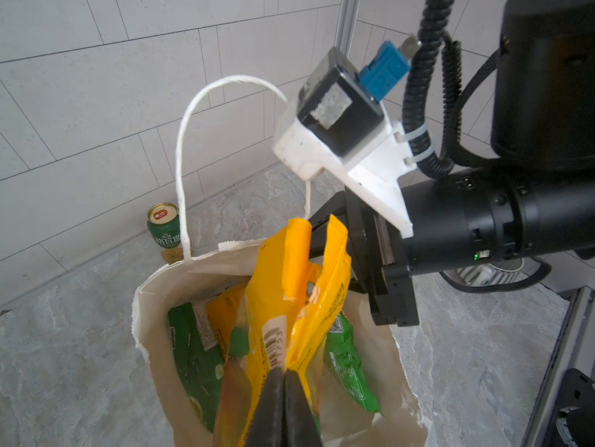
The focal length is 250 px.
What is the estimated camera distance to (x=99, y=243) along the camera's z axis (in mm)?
516

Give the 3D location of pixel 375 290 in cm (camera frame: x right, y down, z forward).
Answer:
(4.8, 4.0, 15.8)

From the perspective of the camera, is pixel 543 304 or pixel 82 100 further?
pixel 543 304

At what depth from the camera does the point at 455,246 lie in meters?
0.156

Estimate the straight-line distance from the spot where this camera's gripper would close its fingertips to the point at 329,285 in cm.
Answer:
3.9

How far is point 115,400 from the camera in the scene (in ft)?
1.130

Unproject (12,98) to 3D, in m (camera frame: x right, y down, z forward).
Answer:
(-0.399, -0.165, 0.327)

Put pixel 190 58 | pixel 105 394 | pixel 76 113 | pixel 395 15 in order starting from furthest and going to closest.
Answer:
pixel 395 15
pixel 190 58
pixel 76 113
pixel 105 394

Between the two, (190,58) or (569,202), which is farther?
(190,58)

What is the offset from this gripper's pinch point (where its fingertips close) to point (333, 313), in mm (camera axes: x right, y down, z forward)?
(23, -20, 13)

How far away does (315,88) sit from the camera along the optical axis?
10.7cm

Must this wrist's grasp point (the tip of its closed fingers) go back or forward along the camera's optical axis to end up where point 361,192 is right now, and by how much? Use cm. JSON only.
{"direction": "forward", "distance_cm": 3.5}

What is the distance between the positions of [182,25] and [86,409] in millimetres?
599

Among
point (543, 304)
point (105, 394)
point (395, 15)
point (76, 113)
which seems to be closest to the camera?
point (105, 394)

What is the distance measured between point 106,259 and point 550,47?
65.4 cm

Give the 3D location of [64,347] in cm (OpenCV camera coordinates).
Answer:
(-39.7, 19.6, 38.3)

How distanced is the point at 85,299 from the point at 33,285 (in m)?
0.130

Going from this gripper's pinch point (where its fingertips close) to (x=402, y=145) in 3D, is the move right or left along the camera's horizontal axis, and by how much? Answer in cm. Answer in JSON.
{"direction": "right", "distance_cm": 5.9}

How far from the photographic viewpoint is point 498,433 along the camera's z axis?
0.381 meters

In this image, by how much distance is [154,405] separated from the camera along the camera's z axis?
1.136 feet

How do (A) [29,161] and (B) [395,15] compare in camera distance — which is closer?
(A) [29,161]

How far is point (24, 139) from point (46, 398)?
369 mm

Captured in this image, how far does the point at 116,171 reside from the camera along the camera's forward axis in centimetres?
47.6

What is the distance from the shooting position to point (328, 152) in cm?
11.5

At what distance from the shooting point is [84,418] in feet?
1.067

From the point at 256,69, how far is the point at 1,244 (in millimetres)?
588

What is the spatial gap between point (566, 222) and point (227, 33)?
0.571 meters
